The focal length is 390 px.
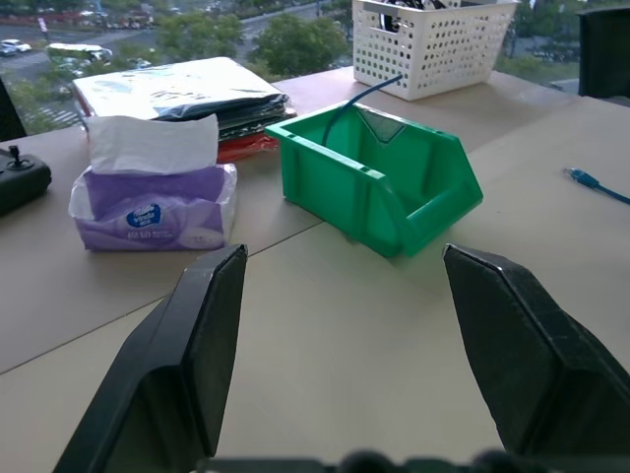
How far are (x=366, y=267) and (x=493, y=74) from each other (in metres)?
0.617

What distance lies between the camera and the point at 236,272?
91 millimetres

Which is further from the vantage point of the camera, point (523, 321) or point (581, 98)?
point (581, 98)

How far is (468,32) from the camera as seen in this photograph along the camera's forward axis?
57.1 cm

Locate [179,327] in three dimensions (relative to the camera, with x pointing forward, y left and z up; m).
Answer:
(0.065, 0.022, -0.015)

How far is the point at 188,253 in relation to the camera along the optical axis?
0.318m

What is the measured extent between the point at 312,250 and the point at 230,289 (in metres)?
0.245

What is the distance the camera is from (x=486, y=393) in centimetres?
8.0

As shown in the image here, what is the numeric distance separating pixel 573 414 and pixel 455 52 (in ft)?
2.072

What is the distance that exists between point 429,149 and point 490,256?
0.282 metres

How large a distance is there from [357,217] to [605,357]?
25.7 centimetres

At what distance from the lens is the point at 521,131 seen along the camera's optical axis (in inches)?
20.86

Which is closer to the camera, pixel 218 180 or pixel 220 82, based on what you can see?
pixel 218 180

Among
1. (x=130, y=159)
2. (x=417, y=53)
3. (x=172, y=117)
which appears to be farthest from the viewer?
(x=417, y=53)

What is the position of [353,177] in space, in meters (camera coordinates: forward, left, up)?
(0.300, -0.031, 0.046)

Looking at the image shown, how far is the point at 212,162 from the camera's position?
311 millimetres

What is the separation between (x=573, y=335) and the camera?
0.064m

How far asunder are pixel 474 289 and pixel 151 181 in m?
0.282

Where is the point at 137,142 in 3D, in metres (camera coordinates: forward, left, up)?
(0.298, 0.136, 0.074)

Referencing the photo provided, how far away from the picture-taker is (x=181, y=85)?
1.582ft

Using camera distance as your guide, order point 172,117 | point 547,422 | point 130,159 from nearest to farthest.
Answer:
point 547,422 → point 130,159 → point 172,117

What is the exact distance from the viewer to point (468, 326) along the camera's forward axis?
0.090m

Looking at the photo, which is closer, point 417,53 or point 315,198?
point 315,198
